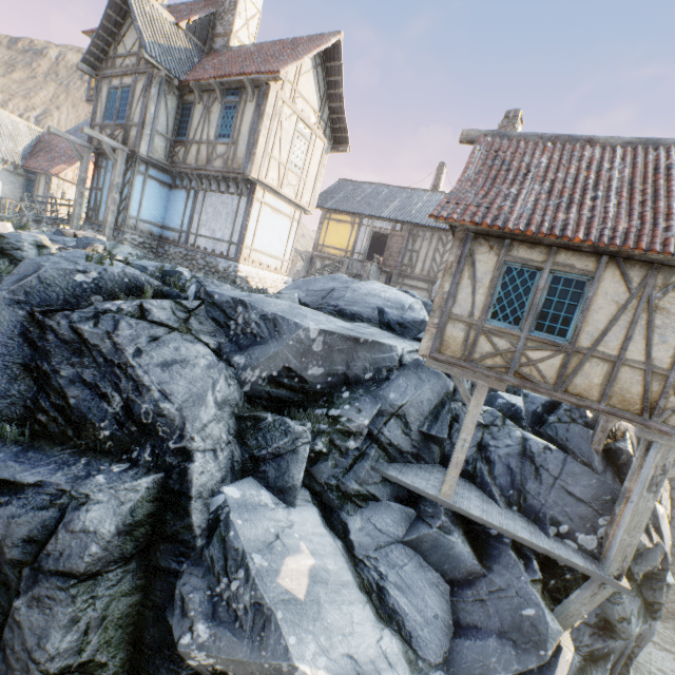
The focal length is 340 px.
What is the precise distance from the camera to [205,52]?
15453 millimetres

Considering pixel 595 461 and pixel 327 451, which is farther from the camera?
pixel 595 461

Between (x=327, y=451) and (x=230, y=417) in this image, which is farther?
(x=327, y=451)

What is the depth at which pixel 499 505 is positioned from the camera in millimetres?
8133

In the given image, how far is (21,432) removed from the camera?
20.6 feet

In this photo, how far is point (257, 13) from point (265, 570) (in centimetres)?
2155

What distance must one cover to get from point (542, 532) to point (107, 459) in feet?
29.9

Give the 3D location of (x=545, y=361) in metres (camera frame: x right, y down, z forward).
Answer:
(4.22, 0.48, 6.84)

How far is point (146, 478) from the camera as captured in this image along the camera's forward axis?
592 cm

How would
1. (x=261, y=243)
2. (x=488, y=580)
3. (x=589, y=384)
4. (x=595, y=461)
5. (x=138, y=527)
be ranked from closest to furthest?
(x=138, y=527), (x=589, y=384), (x=488, y=580), (x=595, y=461), (x=261, y=243)

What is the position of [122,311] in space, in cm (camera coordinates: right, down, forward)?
(-434, -52, 683)

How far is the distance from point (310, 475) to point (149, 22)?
16900mm

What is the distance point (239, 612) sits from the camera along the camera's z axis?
5.63 meters

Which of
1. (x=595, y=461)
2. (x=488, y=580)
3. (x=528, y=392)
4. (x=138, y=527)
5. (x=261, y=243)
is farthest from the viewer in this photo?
(x=261, y=243)

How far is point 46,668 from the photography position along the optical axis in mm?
4844

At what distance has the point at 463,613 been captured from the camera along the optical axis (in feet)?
23.7

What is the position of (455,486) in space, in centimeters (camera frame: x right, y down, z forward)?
(297, 377, 853)

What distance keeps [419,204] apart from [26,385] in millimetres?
20293

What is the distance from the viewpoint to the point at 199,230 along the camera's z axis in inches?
538

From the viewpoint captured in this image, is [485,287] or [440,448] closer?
[485,287]

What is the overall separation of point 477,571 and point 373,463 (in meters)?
3.11

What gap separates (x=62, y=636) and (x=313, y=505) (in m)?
4.63

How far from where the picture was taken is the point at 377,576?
752 cm
